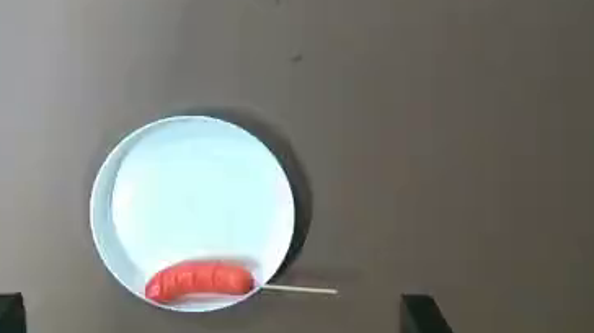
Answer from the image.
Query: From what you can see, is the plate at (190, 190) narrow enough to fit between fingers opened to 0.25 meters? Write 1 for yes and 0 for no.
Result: 1
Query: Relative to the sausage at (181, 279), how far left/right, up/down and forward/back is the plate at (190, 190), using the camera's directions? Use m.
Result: right by 0.006, up by 0.079 and forward by 0.013
